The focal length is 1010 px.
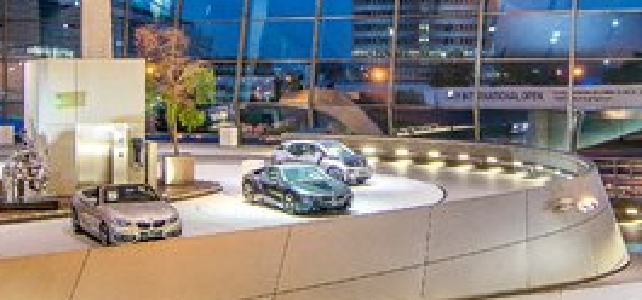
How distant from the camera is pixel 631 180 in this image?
1059 inches

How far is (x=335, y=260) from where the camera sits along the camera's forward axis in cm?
1239

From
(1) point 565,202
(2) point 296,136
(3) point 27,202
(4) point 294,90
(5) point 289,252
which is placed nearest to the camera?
(5) point 289,252

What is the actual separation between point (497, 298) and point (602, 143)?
2056 cm

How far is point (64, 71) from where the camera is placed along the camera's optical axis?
68.3 feet

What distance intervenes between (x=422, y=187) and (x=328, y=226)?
908 centimetres

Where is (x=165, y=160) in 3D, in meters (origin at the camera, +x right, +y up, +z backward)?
(-3.29, -0.22, -22.13)

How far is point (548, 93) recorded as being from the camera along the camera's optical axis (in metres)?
27.7

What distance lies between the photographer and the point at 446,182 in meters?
21.8

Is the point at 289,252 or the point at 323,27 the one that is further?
the point at 323,27

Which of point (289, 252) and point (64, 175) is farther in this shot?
point (64, 175)

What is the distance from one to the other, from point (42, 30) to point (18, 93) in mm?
2485

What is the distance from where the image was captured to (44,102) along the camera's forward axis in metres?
20.9

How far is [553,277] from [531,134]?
1385cm

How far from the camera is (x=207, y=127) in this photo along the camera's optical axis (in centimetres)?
3607

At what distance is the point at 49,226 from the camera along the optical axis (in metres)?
17.1

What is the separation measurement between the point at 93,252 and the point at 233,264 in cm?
184

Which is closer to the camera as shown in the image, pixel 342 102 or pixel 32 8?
pixel 342 102

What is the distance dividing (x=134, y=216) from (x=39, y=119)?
22.6ft

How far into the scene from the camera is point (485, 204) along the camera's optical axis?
14059mm

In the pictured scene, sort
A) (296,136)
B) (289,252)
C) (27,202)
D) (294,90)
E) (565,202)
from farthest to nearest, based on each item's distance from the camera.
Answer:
(294,90) → (296,136) → (27,202) → (565,202) → (289,252)

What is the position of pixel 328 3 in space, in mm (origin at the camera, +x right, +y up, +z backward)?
(250, 4590, -31476)

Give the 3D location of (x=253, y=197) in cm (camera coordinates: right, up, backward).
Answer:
(-125, -89, -1928)
